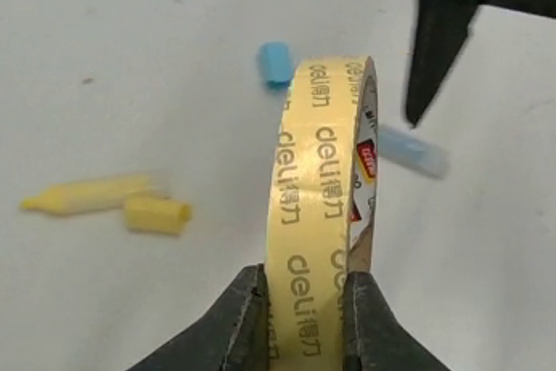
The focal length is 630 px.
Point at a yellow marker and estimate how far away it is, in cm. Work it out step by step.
Location: (68, 199)
Edges: (21, 206), (159, 185)
Size in pixels = √((159 - 21)² + (206 - 185)²) = 140 px
Physical size ≈ 9.6 cm
Depth = focal length · physical size / size in pixels = 630 · 9.6 / 140 = 43.2 cm
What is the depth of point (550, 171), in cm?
53.1
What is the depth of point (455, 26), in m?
0.265
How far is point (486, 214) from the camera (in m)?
0.502
